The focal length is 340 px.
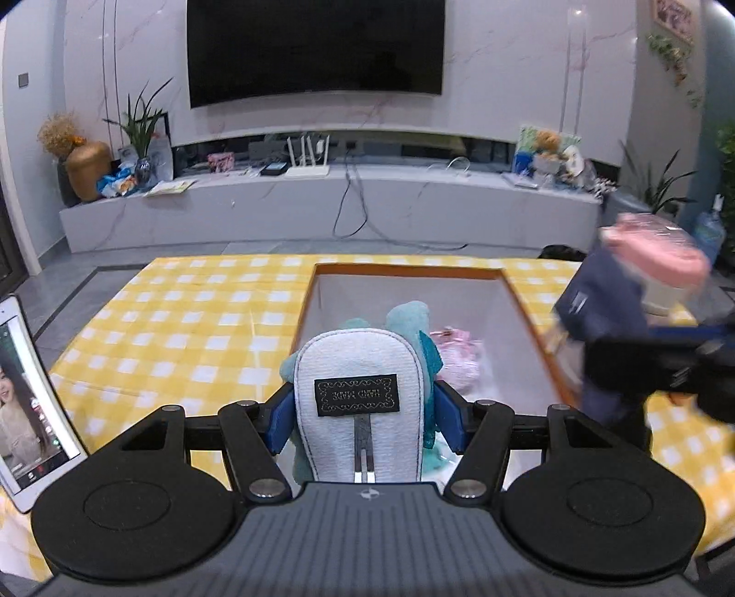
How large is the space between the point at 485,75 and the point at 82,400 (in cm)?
184.0

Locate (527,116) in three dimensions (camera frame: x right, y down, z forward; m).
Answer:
(0.797, -0.954, 1.435)

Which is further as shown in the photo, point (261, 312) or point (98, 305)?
point (98, 305)

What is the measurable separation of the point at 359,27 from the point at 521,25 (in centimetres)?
79.8

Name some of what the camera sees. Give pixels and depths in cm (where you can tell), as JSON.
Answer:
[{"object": "tablet", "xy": [28, 404]}, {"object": "tablecloth", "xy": [184, 331], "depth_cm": 45.5}, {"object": "orange box", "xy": [404, 271], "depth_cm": 38.1}]

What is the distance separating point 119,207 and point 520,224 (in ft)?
6.78

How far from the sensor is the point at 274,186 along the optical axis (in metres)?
1.43

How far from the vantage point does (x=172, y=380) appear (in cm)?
37.6

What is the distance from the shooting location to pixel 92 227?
1.49 metres

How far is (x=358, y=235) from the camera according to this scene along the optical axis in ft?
5.15

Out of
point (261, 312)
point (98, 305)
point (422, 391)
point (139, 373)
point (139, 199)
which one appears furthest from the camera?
point (139, 199)

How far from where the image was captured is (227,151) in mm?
1577

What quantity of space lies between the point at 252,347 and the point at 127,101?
1.85 m

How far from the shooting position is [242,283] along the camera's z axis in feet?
1.83

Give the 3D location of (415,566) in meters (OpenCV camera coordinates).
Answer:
(0.008, 0.045, 0.046)

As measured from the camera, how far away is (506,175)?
1.56m

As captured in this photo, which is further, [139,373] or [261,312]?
[261,312]

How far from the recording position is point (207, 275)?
1.907ft
